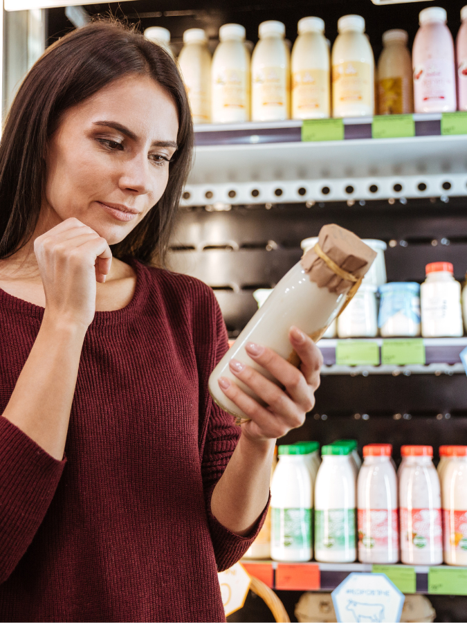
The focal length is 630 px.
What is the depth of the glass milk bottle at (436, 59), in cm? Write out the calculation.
Edge pixels: (431, 7), (435, 112)
True size ≈ 26.2 cm
Size in the image = √((435 - 431)² + (112 - 7)²) = 105 px
Distance = focal length × true size / size in the image = 630 × 26.2 / 105 = 157.2 cm
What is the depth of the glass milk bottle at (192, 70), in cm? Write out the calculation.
Edge pixels: (195, 28), (195, 123)
True size ≈ 25.9 cm
Size in the image = 123 - 28 = 95 px
Distance = focal length × true size / size in the image = 630 × 25.9 / 95 = 171.8 cm
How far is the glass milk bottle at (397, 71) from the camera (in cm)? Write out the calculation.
Edge pixels: (393, 29), (395, 113)
True size ≈ 22.4 cm
Size in the image = √((395 - 393)² + (113 - 29)²) = 84 px
Distance = focal length × true size / size in the image = 630 × 22.4 / 84 = 168.0 cm
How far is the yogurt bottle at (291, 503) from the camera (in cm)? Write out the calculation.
Edge pixels: (292, 444), (291, 561)
True size ≈ 28.5 cm
Size in the image = √((292 - 291)² + (561 - 444)²) = 117 px
Distance = focal length × true size / size in the image = 630 × 28.5 / 117 = 153.5 cm
